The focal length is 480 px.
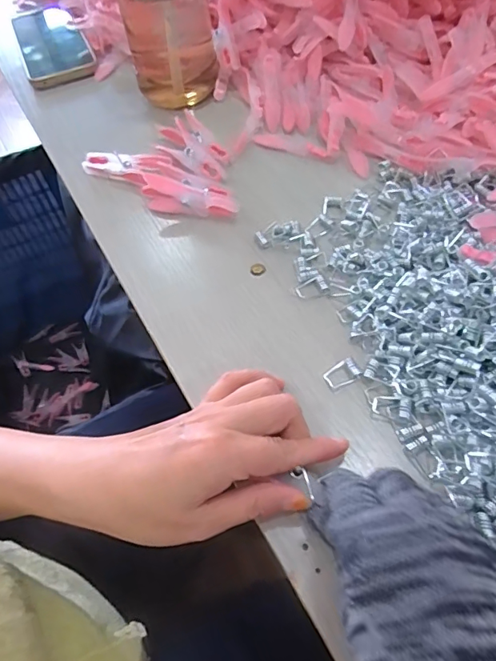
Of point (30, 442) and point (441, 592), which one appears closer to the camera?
point (441, 592)

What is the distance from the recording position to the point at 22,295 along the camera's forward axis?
126.0 centimetres

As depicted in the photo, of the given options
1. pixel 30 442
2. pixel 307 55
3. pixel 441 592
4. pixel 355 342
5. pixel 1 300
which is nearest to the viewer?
pixel 441 592

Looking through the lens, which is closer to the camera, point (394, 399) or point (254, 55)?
point (394, 399)

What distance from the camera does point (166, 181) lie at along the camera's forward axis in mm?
410

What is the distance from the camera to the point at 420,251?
35.3 centimetres

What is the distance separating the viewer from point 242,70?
0.482m

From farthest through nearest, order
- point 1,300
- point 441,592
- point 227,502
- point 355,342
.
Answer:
point 1,300, point 355,342, point 227,502, point 441,592

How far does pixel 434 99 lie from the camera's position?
0.428 metres

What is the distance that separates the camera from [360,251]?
364 mm

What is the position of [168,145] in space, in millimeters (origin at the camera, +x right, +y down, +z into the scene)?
(-74, -171, 446)

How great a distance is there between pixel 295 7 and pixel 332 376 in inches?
14.90

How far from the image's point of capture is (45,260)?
1215mm

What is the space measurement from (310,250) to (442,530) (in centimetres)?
23.2

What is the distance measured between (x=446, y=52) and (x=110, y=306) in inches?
23.23

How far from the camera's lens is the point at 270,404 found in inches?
10.70

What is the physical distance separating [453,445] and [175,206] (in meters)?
0.281

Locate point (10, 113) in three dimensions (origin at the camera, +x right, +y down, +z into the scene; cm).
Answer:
(-82.4, -75.5, 167.8)

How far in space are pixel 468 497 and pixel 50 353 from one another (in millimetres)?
1075

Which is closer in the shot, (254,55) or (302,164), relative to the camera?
(302,164)

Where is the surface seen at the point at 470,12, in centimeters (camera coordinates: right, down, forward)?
(20.4, -29.3, 44.4)

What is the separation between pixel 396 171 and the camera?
40.6 centimetres

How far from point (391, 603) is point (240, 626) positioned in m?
0.340
